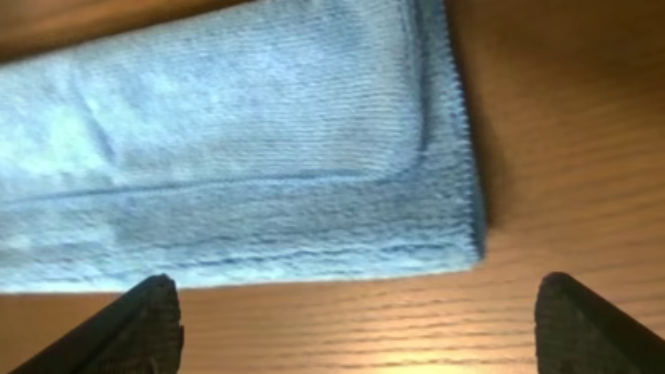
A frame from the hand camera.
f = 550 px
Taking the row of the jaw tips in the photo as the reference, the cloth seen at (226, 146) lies above it.
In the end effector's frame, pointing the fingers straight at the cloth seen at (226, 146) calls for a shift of 4.9 centimetres left and 2.8 centimetres down.
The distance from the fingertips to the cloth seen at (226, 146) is 13.2 centimetres.
